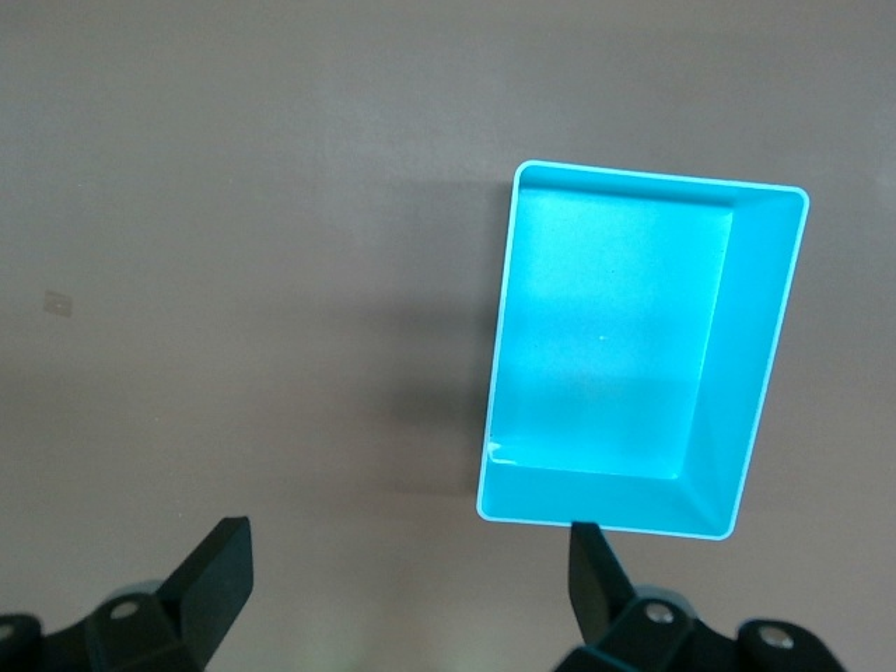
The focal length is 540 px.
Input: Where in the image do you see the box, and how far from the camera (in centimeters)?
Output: 630,336, 56 centimeters
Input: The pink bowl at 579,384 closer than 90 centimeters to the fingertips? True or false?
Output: There isn't a pink bowl in this view.
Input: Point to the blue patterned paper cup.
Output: This image doesn't seem to have a blue patterned paper cup in it.
